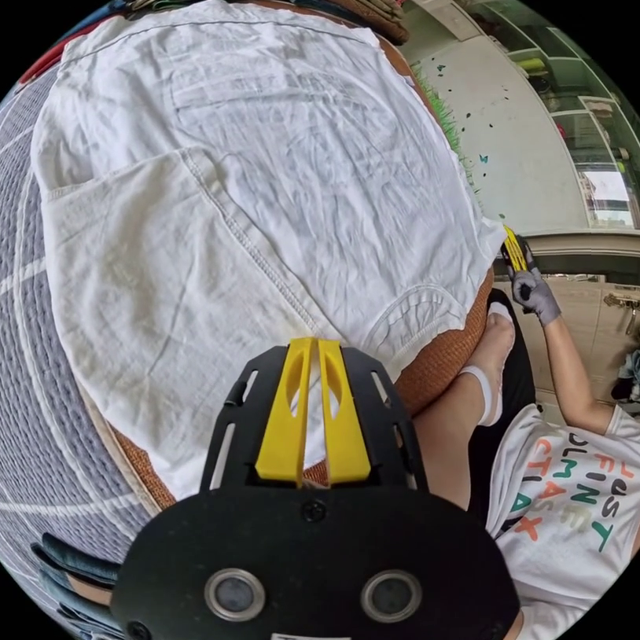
Operator: Is the surface at <199, 229> in front of the surface at <310, 176>, as seen from the camera? Return JSON.
Robot: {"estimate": true}
Operator: Could you estimate how far the surface at <442, 235> is from the camera, in centimeters? No need to be exact. Return JSON.
Robot: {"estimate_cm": 37}
Operator: Has the surface at <461, 171> got more than 81 cm of space between it and the camera? Return JSON.
Robot: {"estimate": false}
Operator: How much further away from here is the surface at <143, 399> than the surface at <358, 535>, in centimeters? No need to be exact. Return JSON.
Robot: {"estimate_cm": 9}
